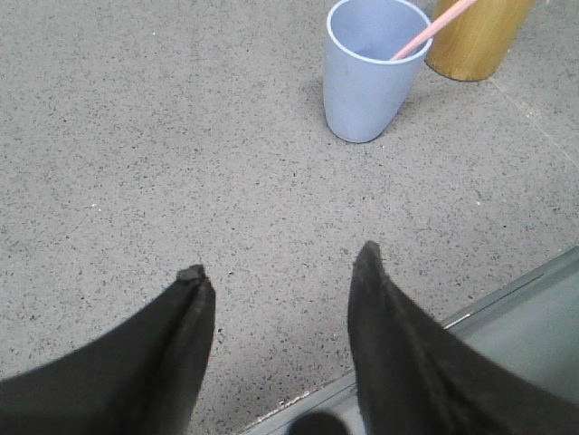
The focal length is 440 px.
In the depth comparison of the spot at pixel (416, 332) and the spot at pixel (215, 130), the closer one is the spot at pixel (416, 332).
The straight-line distance between the spot at pixel (386, 296) and the spot at pixel (345, 151) is 0.31 m.
From where the picture was taken, the spot at pixel (345, 151) is about 0.40 m away.
A straight line from the spot at pixel (416, 332) to the spot at pixel (215, 130) would be 0.34 m long.
The estimated depth of the spot at pixel (403, 411) from the camera is 0.08 m.
The camera is separated from the spot at pixel (282, 410) by 0.28 m.
